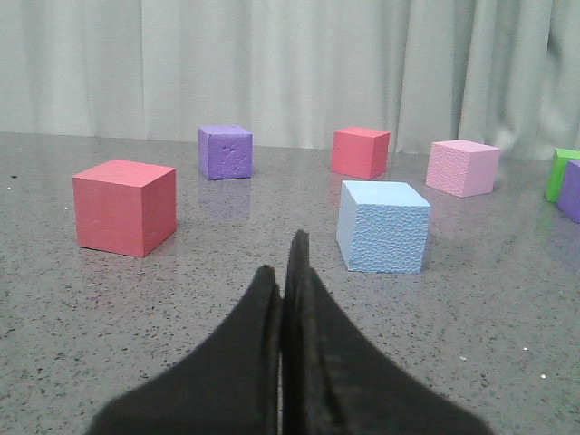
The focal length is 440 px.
1. Quick one: pixel (195, 333) nearer the lens than pixel (406, 189)?
Yes
2. Quick sanity check: pixel (496, 372) more than 200 millimetres out from the camera?
Yes
3. Is it pixel (475, 51) or pixel (238, 368) that's closer to the camera?
Pixel (238, 368)
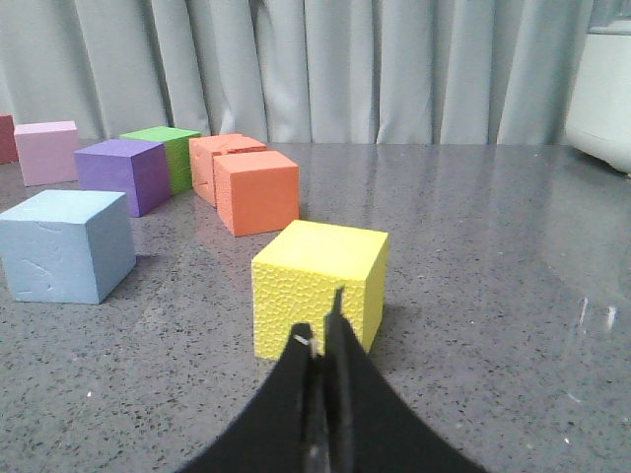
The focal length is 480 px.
4. Quick one: pixel (88, 316) nearer the lens than pixel (556, 126)?
Yes
5. Quick sanity check: pixel (376, 301) more than 200 millimetres out from the camera?
Yes
6. Is it pixel (397, 451) or pixel (54, 179) that's closer to the camera?
Pixel (397, 451)
